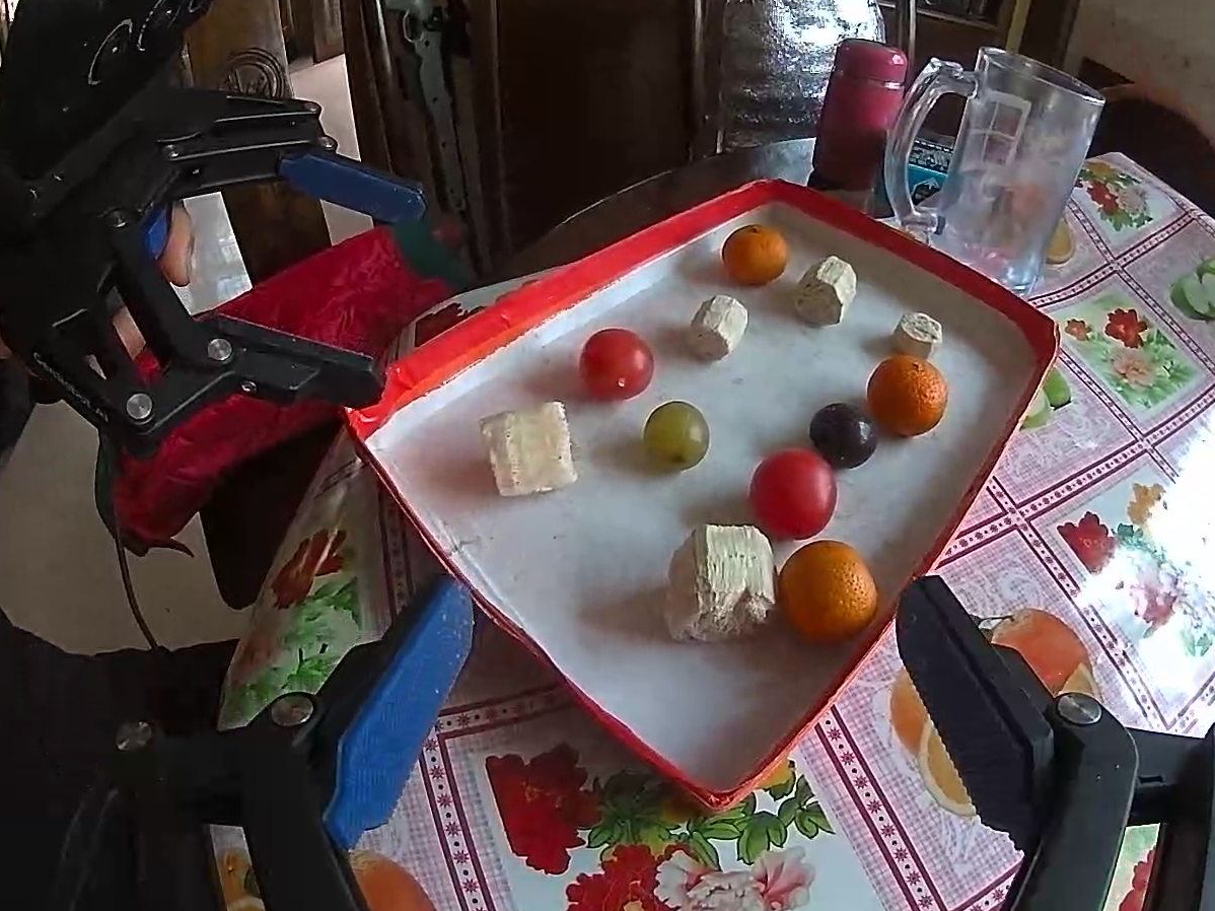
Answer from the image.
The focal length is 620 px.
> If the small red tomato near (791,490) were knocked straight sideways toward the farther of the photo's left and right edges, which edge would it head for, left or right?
left
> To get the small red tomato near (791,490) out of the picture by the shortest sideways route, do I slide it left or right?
right
